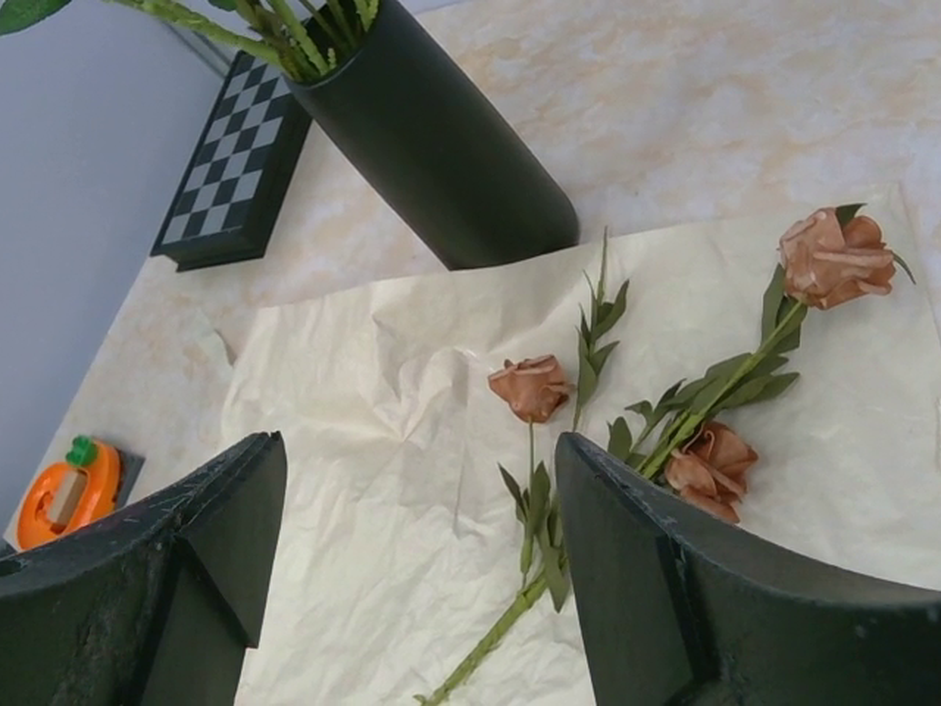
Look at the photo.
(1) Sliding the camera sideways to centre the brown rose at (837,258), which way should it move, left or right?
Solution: right
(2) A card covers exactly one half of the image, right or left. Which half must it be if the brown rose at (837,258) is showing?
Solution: left
